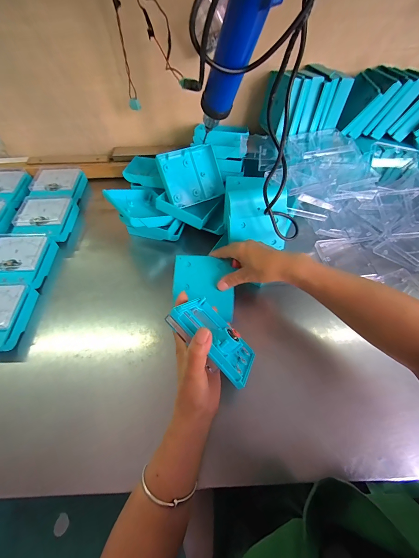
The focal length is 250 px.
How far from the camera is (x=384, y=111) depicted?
0.492 m

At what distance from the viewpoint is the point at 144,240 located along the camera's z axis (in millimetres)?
543

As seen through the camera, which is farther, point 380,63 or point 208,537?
point 380,63

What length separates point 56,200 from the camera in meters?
0.552

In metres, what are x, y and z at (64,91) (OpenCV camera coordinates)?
(-0.322, -0.416, 0.564)

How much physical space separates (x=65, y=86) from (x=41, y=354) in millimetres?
568

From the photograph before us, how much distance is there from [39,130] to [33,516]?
1196 millimetres

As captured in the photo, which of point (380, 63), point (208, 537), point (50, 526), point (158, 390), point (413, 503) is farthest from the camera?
point (50, 526)

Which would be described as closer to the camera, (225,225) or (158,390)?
(158,390)

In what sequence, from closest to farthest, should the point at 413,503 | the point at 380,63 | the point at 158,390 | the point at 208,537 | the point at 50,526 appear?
the point at 413,503, the point at 158,390, the point at 208,537, the point at 380,63, the point at 50,526

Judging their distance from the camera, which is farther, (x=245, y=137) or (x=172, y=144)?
(x=172, y=144)

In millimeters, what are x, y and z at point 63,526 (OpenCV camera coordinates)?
(-494, 840, 816)

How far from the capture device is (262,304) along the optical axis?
0.476 meters

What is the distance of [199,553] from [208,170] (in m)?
0.691

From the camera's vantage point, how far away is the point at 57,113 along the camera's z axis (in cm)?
59.5

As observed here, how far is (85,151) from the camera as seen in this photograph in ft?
2.128

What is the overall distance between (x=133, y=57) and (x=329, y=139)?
1.397 ft

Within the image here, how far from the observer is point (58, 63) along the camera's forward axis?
0.531 m

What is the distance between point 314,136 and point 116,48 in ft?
1.425

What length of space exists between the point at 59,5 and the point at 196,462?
0.782m

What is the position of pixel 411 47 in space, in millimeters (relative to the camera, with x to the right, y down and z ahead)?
(392, -449, 502)

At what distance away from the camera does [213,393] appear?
301mm

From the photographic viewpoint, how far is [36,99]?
0.575m
